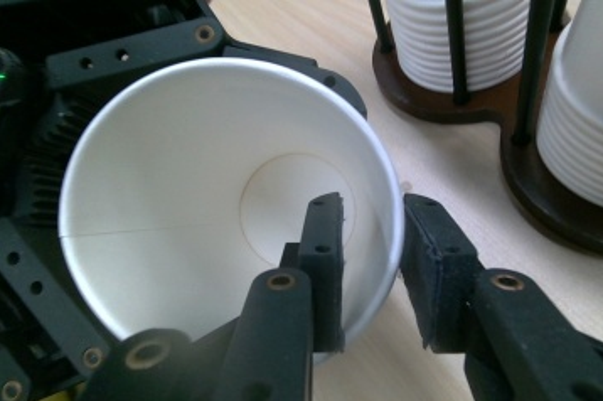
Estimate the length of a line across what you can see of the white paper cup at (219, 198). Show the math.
True size ≈ 8.0 cm
Edges: (63, 197), (400, 200)
Size in pixels = sqrt((400 - 63)^2 + (200 - 197)^2) = 337 px
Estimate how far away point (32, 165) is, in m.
0.098
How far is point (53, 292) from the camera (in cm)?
9.0
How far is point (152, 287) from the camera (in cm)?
8.8
